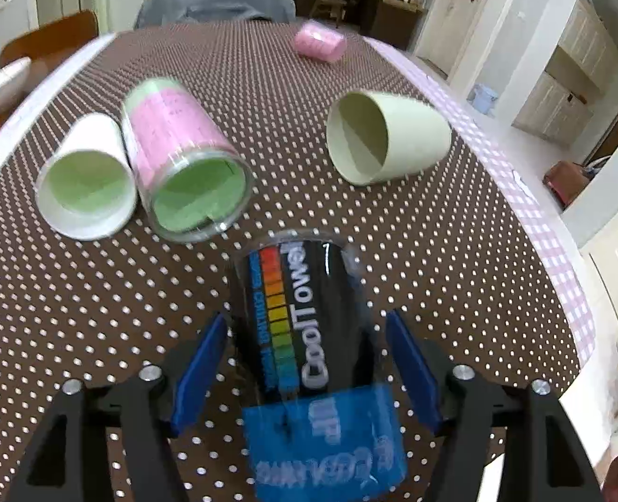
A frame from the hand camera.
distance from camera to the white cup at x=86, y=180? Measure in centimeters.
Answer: 15.3
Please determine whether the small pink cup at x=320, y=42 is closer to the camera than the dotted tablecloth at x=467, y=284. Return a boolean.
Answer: false
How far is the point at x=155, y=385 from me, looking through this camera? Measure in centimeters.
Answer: 6.7
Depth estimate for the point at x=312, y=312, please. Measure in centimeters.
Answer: 10.1
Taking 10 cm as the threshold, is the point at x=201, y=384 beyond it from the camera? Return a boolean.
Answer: false
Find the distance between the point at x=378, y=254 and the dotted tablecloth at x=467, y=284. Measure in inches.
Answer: 3.2
